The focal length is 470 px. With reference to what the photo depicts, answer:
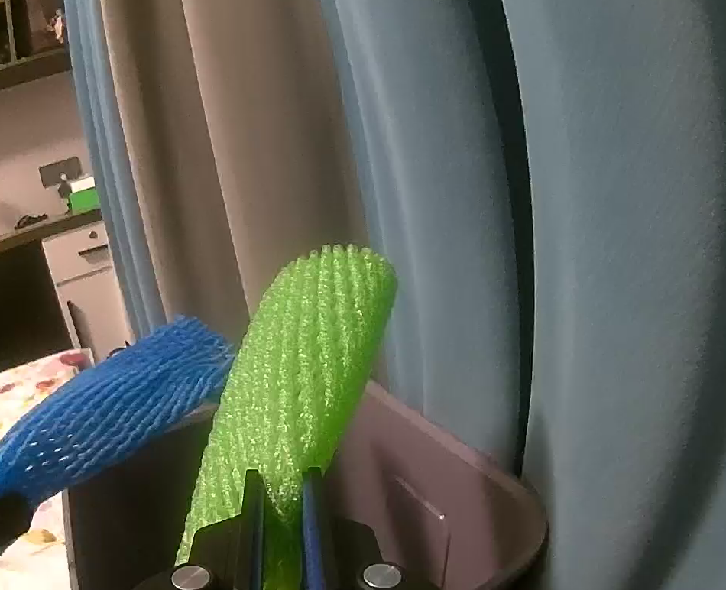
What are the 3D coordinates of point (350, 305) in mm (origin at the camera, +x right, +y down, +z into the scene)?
(-4, 3, 154)

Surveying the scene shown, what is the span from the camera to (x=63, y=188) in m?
1.611

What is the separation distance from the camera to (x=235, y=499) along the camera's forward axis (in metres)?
0.116

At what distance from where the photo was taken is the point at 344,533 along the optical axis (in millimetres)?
89

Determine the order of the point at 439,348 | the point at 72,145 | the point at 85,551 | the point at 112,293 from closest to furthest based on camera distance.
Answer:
the point at 85,551
the point at 439,348
the point at 112,293
the point at 72,145

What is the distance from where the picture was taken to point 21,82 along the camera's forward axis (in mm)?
1403

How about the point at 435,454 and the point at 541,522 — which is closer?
the point at 541,522

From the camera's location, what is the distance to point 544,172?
185 millimetres

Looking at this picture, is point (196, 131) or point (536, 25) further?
point (196, 131)

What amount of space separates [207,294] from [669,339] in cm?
41.0

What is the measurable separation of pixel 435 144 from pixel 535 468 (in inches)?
6.94

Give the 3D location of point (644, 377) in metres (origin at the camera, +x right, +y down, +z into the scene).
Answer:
(0.107, 0.025, 0.154)

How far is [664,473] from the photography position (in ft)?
0.499

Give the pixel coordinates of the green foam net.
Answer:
[301,393]

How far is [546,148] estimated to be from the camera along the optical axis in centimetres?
17.8

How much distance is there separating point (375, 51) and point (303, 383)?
195 millimetres

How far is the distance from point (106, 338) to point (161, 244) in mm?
1081

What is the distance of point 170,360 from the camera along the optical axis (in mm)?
228
